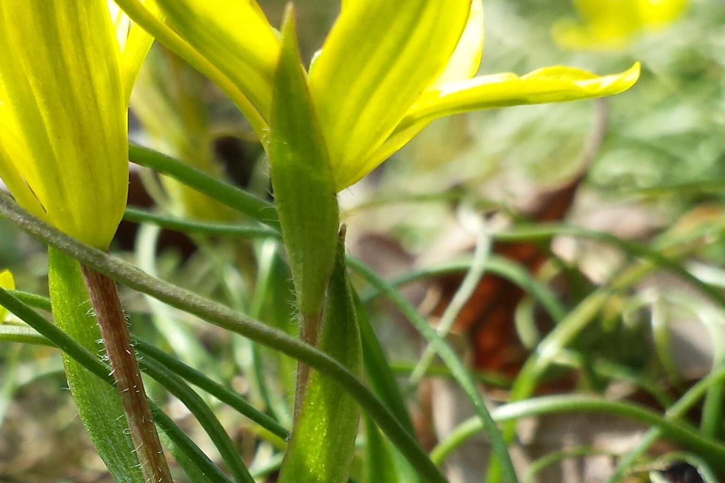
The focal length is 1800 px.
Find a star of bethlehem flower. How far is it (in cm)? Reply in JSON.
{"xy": [362, 51], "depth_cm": 8.9}
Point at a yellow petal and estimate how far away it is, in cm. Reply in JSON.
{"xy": [391, 42], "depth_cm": 8.8}
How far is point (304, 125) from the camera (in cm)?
8.8
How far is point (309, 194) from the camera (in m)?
0.089
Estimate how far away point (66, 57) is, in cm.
9.0
